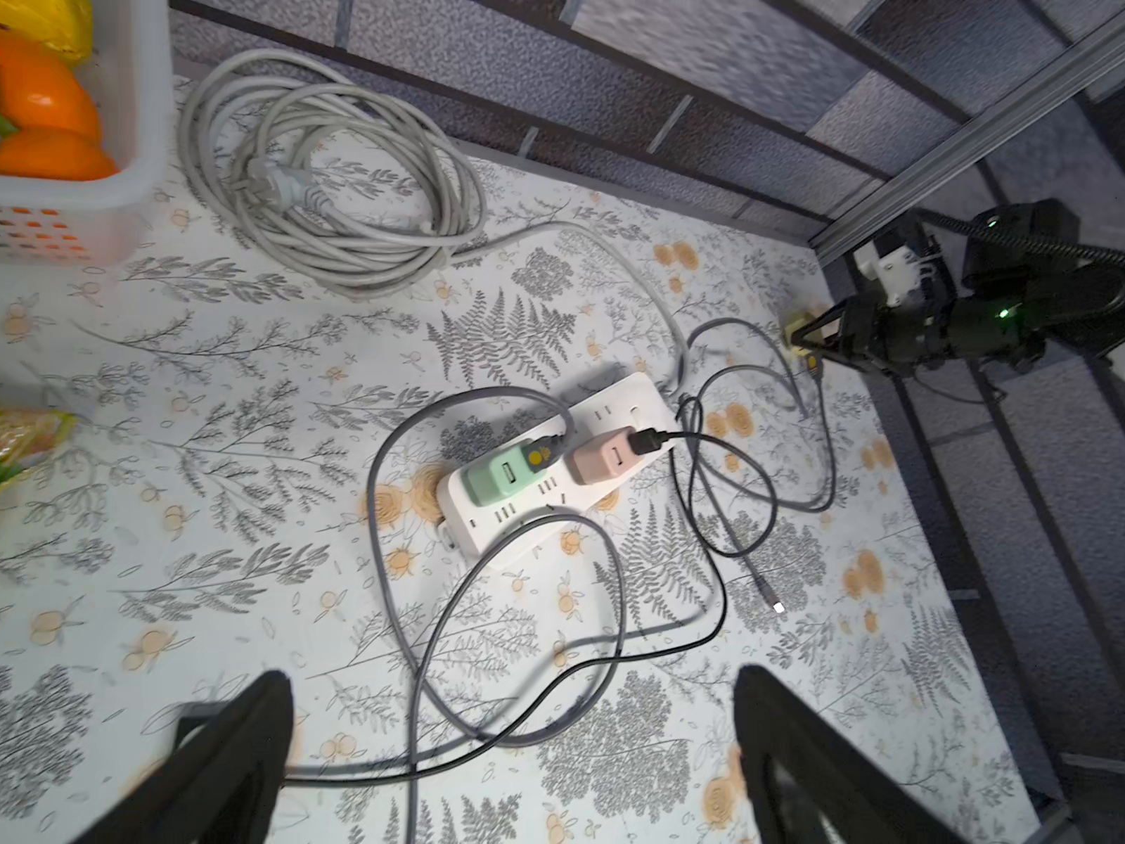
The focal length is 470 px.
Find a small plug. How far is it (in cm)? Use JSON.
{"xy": [605, 458], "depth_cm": 33.6}
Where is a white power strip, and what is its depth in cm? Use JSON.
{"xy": [628, 406], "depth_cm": 42.4}
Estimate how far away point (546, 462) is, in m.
0.29
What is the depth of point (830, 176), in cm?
66.1
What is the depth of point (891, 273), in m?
0.51
